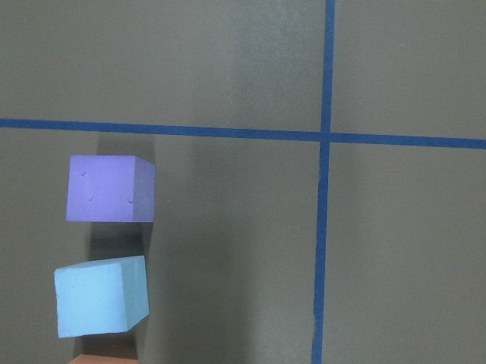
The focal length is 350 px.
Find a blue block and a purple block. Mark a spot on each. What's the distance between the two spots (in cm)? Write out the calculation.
Blue block: pixel (100, 293), depth ~ 29.5 cm
Purple block: pixel (112, 187), depth ~ 31.6 cm
Gap in the image plane ~ 8.9 cm
Depth gap = 31.6 - 29.5 = 2.1 cm
Straight-line distance = sqrt(gap in the image plane**2 + depth gap**2) = sqrt(8.9**2 + 2.1**2) = 9.1 cm
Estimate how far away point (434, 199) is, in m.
0.36
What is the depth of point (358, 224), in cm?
36.0
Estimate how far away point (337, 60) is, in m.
0.38
